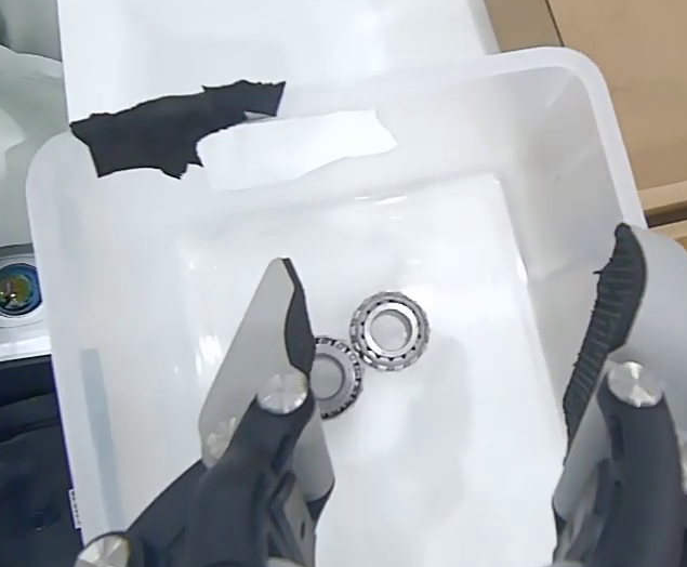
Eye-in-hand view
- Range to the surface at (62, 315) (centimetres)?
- 17.1 centimetres
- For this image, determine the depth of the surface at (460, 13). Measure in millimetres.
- 277 millimetres
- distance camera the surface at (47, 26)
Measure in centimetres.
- 49.8 centimetres
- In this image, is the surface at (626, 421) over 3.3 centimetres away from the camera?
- yes
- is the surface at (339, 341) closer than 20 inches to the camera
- yes
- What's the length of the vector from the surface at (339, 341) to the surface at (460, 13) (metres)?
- 0.193 metres
